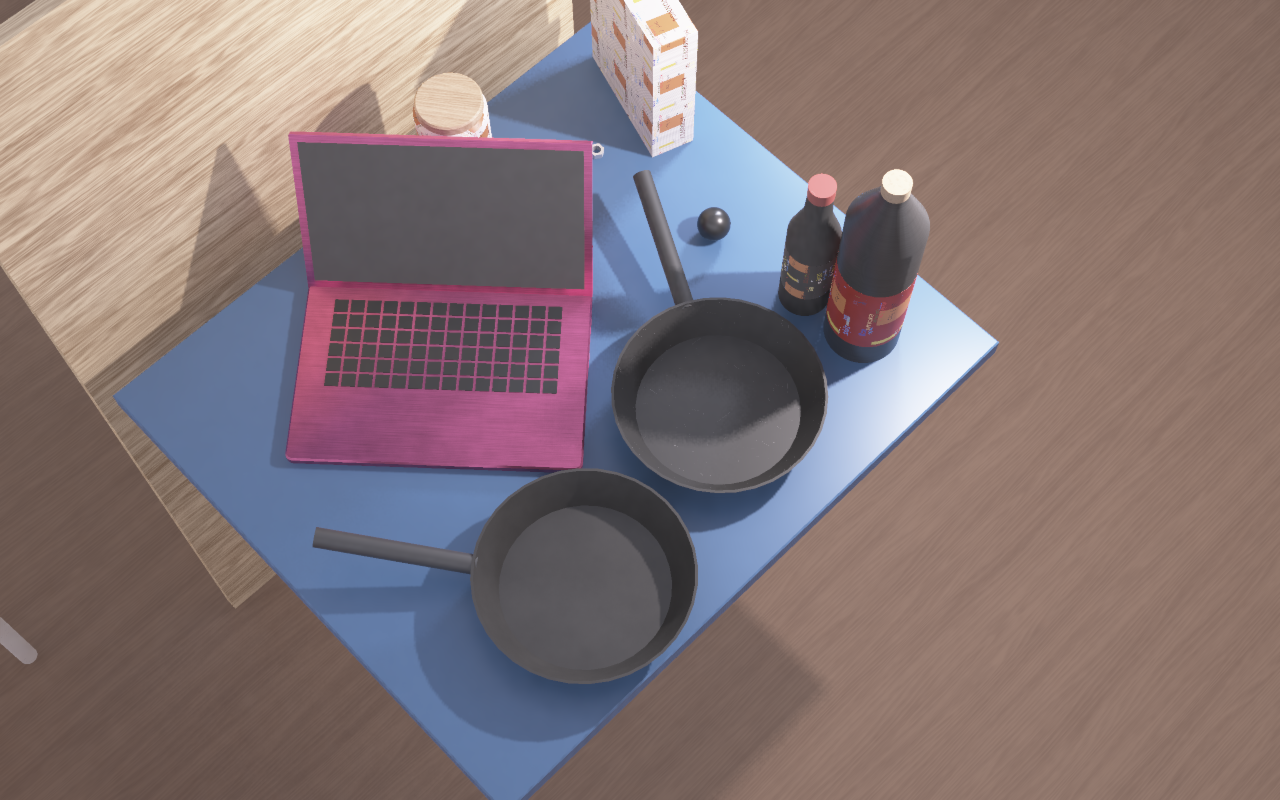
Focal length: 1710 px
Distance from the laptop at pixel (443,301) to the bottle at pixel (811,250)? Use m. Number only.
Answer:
0.43
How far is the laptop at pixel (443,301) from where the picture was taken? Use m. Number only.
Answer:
1.98
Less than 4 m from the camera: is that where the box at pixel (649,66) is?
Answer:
Yep.
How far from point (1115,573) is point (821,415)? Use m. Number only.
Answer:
1.10
